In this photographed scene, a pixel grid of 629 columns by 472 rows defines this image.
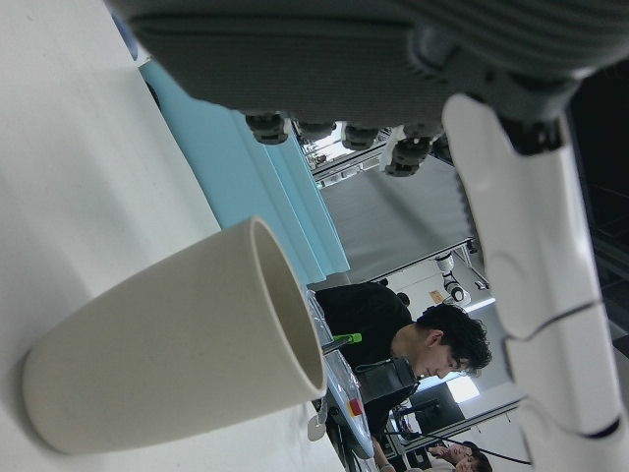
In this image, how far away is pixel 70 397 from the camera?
168 mm

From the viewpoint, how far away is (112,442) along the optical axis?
6.88 inches

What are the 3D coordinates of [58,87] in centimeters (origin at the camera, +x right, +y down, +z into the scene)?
(-16.8, -9.6, 29.6)

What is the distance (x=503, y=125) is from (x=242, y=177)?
0.460 metres

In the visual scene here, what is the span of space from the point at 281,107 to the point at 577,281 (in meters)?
0.061

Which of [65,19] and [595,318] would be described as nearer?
[595,318]

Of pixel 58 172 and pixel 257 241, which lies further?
pixel 58 172

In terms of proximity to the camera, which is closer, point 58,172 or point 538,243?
point 538,243

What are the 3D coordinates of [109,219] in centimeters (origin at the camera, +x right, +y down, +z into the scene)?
(-13.2, -0.9, 29.1)

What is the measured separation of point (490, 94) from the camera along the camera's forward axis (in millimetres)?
70

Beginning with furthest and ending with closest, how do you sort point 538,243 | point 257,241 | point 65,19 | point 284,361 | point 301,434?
point 301,434
point 65,19
point 257,241
point 284,361
point 538,243

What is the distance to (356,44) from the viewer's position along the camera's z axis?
0.239ft

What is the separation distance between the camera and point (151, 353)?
0.516ft

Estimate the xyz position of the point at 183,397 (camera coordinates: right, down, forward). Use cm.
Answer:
(-4.6, 5.7, 15.8)

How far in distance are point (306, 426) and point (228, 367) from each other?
17.01 inches

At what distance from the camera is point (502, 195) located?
0.075 meters

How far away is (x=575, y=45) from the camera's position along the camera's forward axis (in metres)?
0.058

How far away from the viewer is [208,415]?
0.163m

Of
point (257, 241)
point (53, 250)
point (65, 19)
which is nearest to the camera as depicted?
point (257, 241)

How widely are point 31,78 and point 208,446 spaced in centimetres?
25.4

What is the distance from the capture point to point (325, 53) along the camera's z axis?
75mm

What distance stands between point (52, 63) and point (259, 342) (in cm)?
26.4

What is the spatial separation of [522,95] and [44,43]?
0.333m
